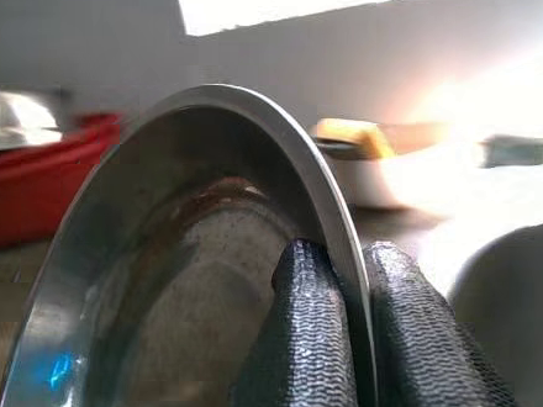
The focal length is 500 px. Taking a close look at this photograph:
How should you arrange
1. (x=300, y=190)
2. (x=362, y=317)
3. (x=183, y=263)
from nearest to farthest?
1. (x=362, y=317)
2. (x=300, y=190)
3. (x=183, y=263)

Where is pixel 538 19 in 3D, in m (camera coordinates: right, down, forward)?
(0.238, -0.164, 0.437)

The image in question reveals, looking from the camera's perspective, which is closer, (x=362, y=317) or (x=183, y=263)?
(x=362, y=317)

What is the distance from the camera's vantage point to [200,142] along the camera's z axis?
161 millimetres

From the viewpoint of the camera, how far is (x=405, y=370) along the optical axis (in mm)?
62

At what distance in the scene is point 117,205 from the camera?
0.198 metres

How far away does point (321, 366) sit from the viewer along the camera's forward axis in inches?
2.40

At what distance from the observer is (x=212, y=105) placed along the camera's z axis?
5.40 inches

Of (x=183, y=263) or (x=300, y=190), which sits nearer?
(x=300, y=190)

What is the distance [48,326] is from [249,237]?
0.105 metres

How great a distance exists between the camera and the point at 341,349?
0.065 metres

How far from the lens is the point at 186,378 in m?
0.165

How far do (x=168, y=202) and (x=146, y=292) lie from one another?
3.7cm

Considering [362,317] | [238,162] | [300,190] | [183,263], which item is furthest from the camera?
[183,263]

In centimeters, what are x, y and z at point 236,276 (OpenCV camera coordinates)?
(-1.1, 2.3, 15.6)

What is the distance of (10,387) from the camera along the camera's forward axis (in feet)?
0.638

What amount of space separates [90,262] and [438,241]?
27.6cm

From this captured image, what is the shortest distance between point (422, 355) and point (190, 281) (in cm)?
12.4

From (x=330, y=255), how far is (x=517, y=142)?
17.77 inches

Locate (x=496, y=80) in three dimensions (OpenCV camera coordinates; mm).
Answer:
(218, -119, 476)

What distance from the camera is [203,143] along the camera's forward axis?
0.161 m

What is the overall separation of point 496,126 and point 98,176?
1.381 ft
